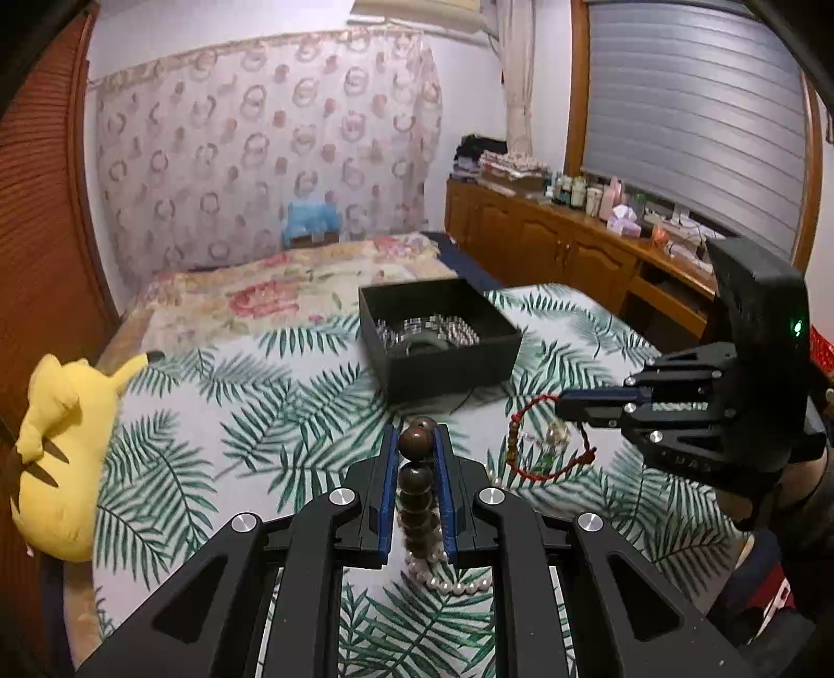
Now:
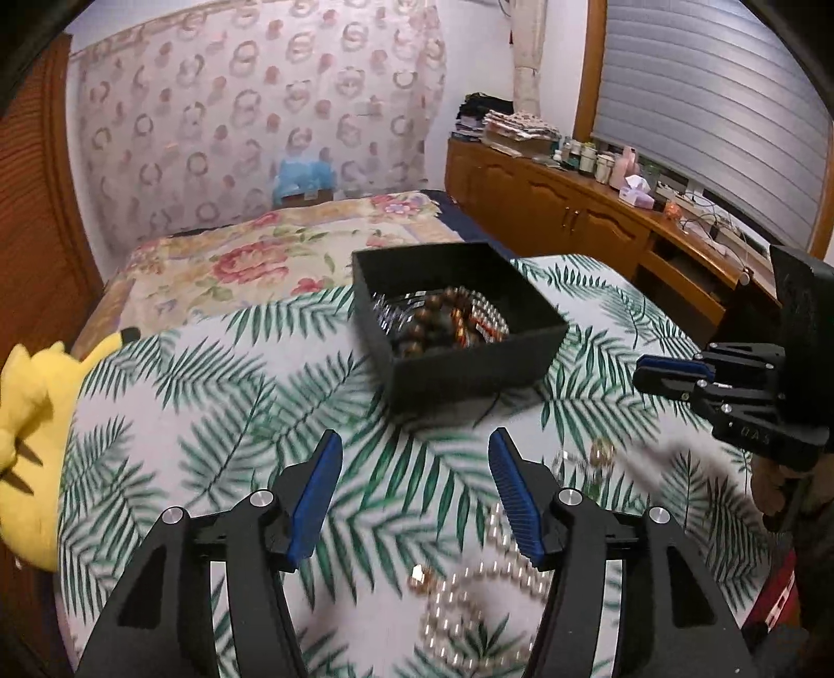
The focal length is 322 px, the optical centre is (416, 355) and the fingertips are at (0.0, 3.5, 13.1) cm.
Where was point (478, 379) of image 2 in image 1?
[454, 377]
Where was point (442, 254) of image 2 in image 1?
[433, 288]
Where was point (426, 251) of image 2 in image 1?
[421, 286]
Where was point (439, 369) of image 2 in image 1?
[422, 367]
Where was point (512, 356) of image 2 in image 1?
[478, 359]
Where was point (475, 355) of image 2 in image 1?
[448, 357]
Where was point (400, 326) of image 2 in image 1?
[397, 343]
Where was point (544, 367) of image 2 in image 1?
[508, 371]
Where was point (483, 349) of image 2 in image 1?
[456, 351]
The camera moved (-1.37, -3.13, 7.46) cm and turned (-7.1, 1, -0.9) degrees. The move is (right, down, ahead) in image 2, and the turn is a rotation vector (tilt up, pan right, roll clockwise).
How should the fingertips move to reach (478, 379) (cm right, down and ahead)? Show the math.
Same point in image 1: (454, 377)
Lens distortion: small
Without the rotation = (454, 377) rotated by (7.1, -1, 0.9) degrees = (448, 338)
Disparity in y = 338 - 379 = -41 px
Pixels from centre = 338 - 355 = -17 px
Depth = (focal length · move down - pixels from centre · move ahead) / disparity = (322 · (-3.13) - (-17) · 7.46) / (-41) = (-1007.86 - (-126.82)) / (-41) = -881.04 / (-41) = 21.5 cm
Right of the camera = (x - centre x) · depth / focal length = (478 - 416) · 21.5 / 322 = 4.1 cm
Down from the camera = (y - centre y) · depth / focal length = (379 - 355) · 21.5 / 322 = 1.6 cm
From the fingertips = (right, down, depth) - fingertips = (4.1, 1.6, 21.5) - (0.0, 3.5, 13.1) = (4.1, -1.9, 8.4) cm
Is that point where the fingertips would close? no
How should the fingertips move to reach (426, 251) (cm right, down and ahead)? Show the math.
Same point in image 1: (421, 286)
Lens distortion: too large to triangulate
Depth by eye ≈ 26.9 cm
Right of the camera ≈ 0.9 cm
Down from the camera ≈ -9.0 cm
From the fingertips = (right, down, depth) - fingertips = (0.9, -9.0, 26.9) - (0.0, 3.5, 13.1) = (0.9, -12.5, 13.8) cm
Is that point where the fingertips would close? no
